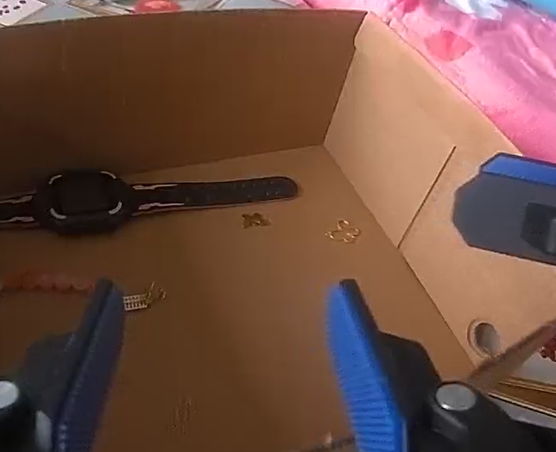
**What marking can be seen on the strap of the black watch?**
The black strap bears thin, pale pinkish lines running along its length.

**What is the distance between the camera and the spot at x=359, y=90? (Unit: m)**
0.338

**Give the depth of the open brown cardboard box at pixel x=81, y=71 relative to the camera. (Unit: m)**
0.257

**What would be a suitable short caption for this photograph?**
Watch and small jewellery in a cardboard box

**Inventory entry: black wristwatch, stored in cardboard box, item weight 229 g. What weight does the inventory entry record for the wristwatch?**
229 g

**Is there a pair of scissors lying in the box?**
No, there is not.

